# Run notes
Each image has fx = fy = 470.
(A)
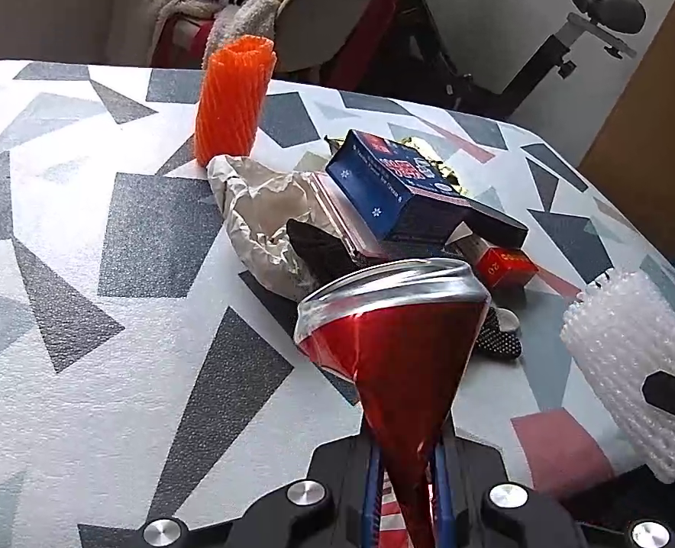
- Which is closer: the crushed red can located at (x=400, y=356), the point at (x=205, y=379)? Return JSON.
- {"value": "crushed red can located at (x=400, y=356)"}
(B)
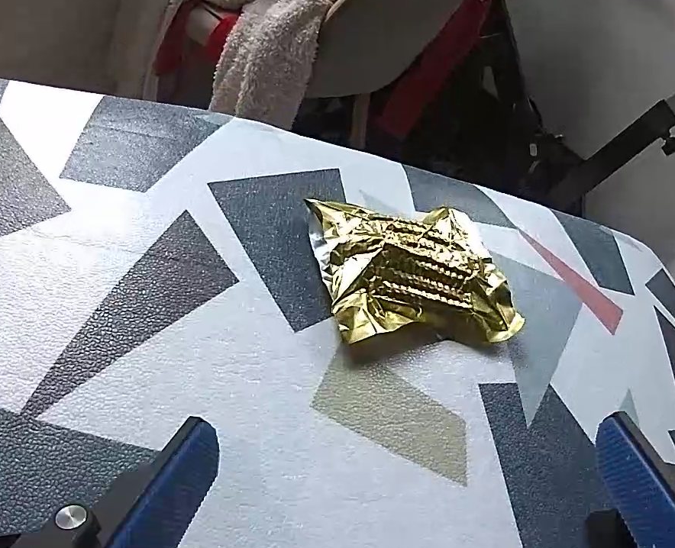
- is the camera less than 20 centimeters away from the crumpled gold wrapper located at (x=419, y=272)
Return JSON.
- {"value": false}
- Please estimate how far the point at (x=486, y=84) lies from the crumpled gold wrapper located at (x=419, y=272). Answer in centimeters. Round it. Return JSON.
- {"value_cm": 94}
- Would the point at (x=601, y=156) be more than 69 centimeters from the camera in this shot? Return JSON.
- {"value": true}
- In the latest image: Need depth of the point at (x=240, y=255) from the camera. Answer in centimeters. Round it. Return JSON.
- {"value_cm": 27}
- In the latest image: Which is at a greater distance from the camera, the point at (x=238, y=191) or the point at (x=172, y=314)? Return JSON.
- {"value": "point at (x=238, y=191)"}
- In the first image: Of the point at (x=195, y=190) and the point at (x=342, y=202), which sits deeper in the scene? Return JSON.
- {"value": "point at (x=195, y=190)"}
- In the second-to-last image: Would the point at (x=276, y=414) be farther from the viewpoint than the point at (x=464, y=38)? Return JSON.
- {"value": false}
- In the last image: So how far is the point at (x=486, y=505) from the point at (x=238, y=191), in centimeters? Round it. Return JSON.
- {"value_cm": 24}
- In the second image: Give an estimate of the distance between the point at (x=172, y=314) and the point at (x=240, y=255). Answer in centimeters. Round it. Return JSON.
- {"value_cm": 6}
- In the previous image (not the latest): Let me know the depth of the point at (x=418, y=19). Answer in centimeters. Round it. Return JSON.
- {"value_cm": 121}
